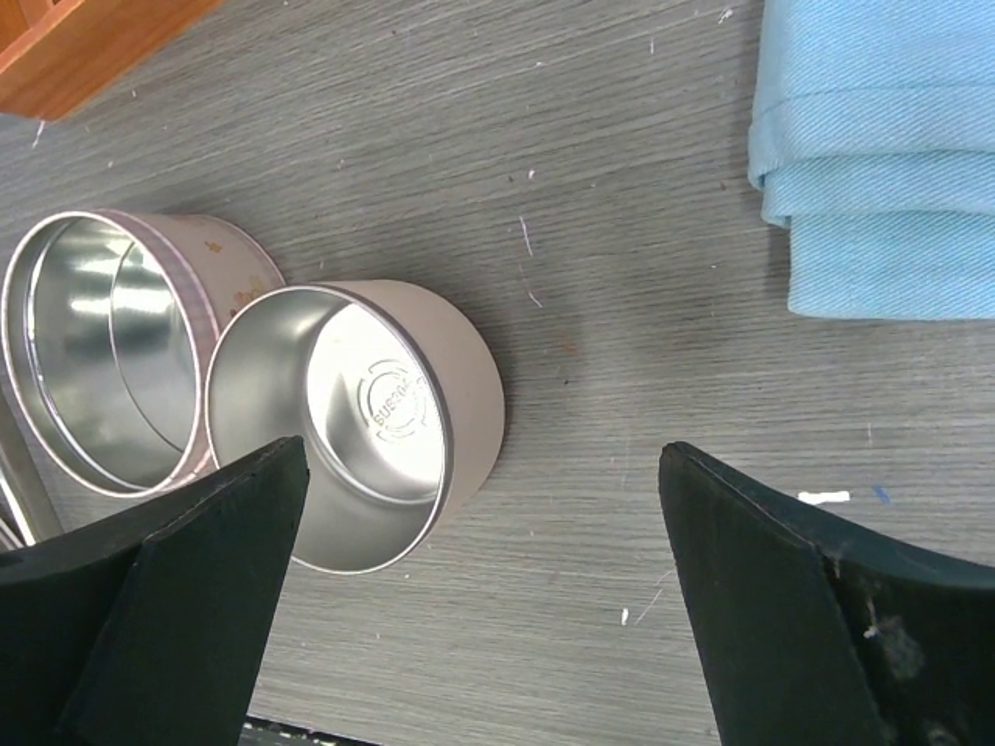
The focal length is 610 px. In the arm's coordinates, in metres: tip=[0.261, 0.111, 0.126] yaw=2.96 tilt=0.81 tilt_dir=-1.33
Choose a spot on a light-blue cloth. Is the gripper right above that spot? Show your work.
Light-blue cloth: at (872, 132)
Where the gripper would land: (594, 382)
Error right in the picture ~ 0.086 m
Error up in the picture ~ 0.081 m
Picture right, in the arm's axes = (cos(yaw), sin(yaw)) = (cos(2.96), sin(2.96)) = (-0.984, 0.181)
Picture up, in the arm's axes = (-sin(yaw), cos(yaw)) = (-0.181, -0.984)
Move = error right * picture right + error up * picture up = 0.086 * (-0.984, 0.181) + 0.081 * (-0.181, -0.984) = (-0.099, -0.064) m
Target = tip + move = (0.261, 0.111) + (-0.099, -0.064) = (0.162, 0.047) m
Distance to move = sqrt((-0.099)**2 + (-0.064)**2) = 0.118 m
Lined up (within 0.02 m)? 0.118 >= 0.02, so no
